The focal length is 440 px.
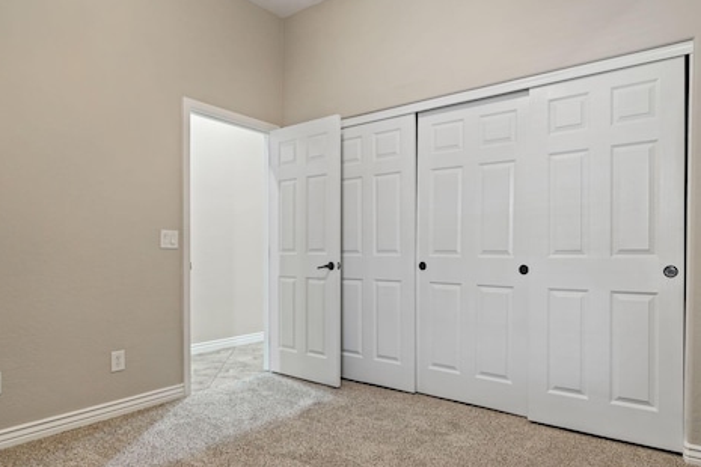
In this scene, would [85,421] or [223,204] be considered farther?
[223,204]

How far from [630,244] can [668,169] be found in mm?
407

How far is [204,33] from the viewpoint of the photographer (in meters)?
3.35

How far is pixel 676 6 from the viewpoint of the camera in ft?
7.13

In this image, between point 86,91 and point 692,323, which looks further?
point 86,91

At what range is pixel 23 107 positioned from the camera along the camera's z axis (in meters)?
2.46

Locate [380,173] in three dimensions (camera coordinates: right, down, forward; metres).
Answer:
(0.23, -0.43, 3.30)

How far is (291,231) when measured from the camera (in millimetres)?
3623

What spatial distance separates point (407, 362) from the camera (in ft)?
10.2

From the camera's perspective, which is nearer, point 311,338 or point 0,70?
point 0,70

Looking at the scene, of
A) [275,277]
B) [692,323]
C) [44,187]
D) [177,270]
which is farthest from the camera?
[275,277]

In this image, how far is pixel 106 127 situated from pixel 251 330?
9.69 feet

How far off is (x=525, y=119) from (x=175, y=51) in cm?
236

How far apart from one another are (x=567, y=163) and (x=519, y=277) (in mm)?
717

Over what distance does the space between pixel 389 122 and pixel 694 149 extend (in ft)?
6.06

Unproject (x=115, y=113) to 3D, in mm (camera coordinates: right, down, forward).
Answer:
(-1439, -727, 2836)

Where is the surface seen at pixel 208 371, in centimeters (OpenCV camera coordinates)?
(-121, 119, 380)

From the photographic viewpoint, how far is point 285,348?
359 cm

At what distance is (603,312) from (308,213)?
2172 mm

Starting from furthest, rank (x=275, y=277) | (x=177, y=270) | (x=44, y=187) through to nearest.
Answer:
(x=275, y=277) → (x=177, y=270) → (x=44, y=187)

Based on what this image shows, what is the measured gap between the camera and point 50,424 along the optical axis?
246cm

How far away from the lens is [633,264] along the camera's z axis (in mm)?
2232

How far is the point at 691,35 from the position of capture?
83.6 inches
